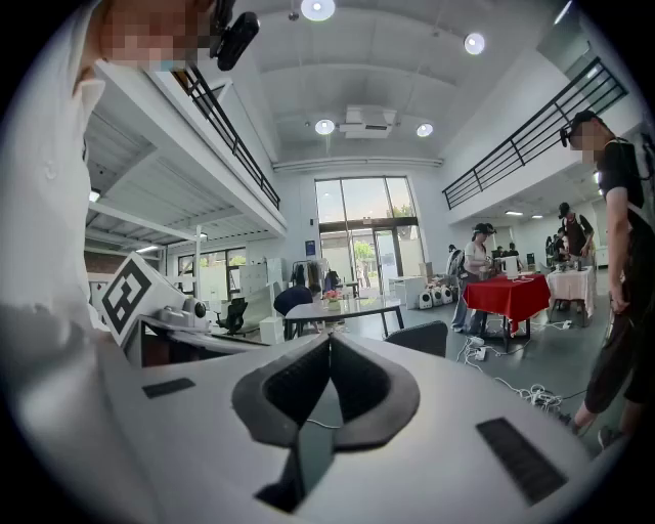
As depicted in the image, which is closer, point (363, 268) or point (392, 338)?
point (392, 338)

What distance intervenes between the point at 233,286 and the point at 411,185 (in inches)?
288.13

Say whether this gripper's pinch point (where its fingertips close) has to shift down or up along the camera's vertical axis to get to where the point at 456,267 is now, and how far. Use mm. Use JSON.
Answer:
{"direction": "down", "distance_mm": 104}

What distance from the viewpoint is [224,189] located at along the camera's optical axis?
1853mm

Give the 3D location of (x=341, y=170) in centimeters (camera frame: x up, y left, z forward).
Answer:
(308.0, -44.9, 507.9)

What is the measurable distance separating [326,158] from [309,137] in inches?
40.78

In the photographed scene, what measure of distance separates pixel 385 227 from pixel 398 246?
0.775m

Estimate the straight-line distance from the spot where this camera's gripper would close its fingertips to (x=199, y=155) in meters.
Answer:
2.136

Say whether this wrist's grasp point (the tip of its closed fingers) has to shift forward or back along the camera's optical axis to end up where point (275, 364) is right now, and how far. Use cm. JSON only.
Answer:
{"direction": "back", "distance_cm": 4.3}

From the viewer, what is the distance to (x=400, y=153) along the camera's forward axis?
4679mm

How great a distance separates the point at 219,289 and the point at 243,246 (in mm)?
1771

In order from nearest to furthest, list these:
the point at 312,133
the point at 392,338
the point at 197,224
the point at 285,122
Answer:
the point at 392,338 < the point at 197,224 < the point at 285,122 < the point at 312,133

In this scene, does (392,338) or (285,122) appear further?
(285,122)

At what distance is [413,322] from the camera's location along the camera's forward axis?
2.551 metres

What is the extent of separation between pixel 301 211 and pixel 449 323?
4.832 m

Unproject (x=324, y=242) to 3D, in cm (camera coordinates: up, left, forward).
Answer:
(48.0, 12.3, 499.9)

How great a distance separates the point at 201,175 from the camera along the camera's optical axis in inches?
56.43

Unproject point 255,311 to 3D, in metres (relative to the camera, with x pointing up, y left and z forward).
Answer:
(-1.410, 1.880, 3.619)

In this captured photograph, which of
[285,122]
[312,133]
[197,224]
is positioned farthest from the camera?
[312,133]

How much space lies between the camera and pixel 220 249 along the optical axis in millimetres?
4825

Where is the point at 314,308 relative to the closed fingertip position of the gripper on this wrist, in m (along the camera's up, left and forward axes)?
(-0.514, 0.146, 1.526)

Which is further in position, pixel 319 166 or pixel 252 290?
pixel 319 166

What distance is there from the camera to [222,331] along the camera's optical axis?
10.632 ft

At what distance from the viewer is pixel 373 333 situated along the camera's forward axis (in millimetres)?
2457

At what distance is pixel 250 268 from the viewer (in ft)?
13.779

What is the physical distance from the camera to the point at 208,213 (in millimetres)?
2838

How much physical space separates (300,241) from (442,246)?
4784mm
